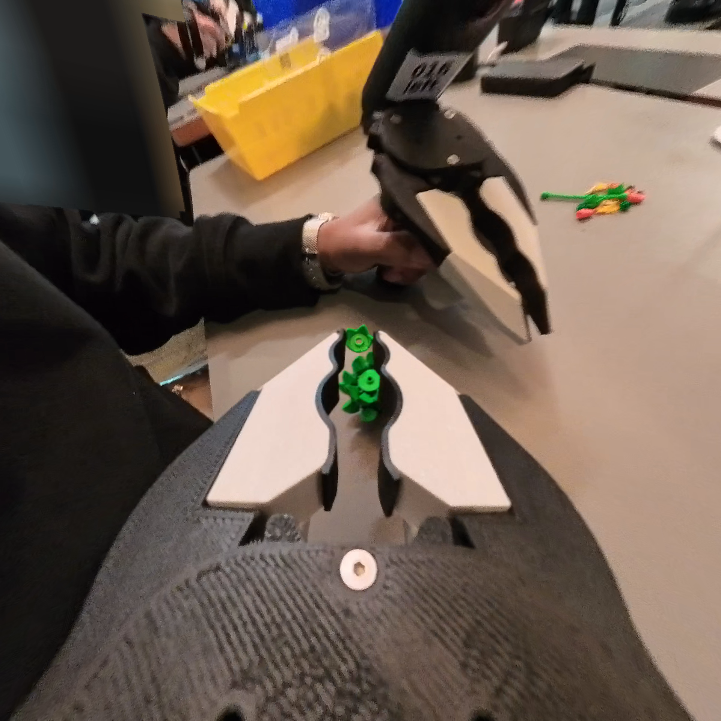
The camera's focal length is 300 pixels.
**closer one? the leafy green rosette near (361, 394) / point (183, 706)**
Point (183, 706) is nearer.

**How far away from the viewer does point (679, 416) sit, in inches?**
About 6.6 in from the camera.

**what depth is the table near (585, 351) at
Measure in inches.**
About 8.0 in.

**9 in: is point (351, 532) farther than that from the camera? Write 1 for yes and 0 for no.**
0

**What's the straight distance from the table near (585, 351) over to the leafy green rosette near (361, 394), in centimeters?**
My estimate is 15.4 cm.

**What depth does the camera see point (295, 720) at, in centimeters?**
Roughly 3.7 cm from the viewpoint.

